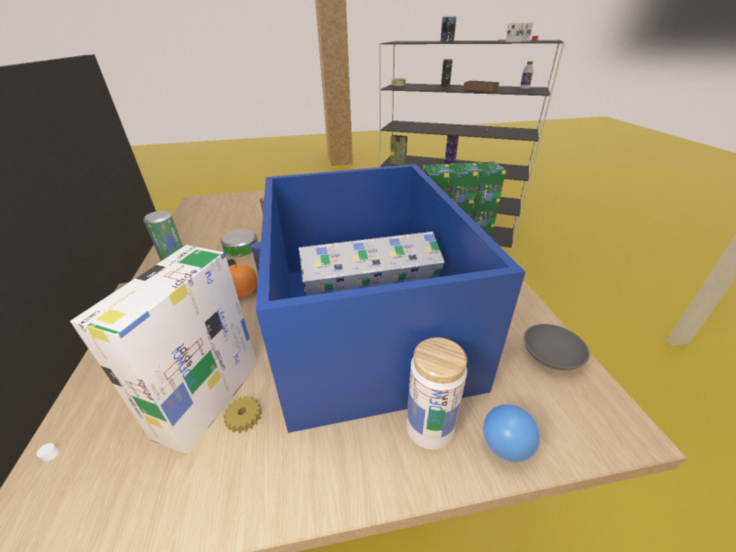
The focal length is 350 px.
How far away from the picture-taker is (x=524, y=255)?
7.146 feet

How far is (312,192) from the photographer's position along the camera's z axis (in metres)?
0.701

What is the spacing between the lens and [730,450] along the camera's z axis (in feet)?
3.849

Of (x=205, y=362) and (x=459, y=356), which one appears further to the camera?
(x=205, y=362)

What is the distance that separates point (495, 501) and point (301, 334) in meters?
0.303

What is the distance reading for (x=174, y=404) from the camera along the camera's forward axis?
423 mm

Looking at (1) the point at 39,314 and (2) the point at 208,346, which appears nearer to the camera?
(2) the point at 208,346

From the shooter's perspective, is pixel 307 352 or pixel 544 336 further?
pixel 544 336

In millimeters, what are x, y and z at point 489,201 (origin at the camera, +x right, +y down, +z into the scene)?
(256, -157, 743)

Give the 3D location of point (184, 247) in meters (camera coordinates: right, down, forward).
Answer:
(-0.242, -0.037, 0.468)

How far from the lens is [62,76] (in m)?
0.796

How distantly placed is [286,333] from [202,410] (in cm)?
20.0

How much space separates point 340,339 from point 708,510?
4.414 ft

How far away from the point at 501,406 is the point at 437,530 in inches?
30.95

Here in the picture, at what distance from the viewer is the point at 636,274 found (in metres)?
1.992

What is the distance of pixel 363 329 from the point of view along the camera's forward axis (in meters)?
0.404

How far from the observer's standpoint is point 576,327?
1654mm
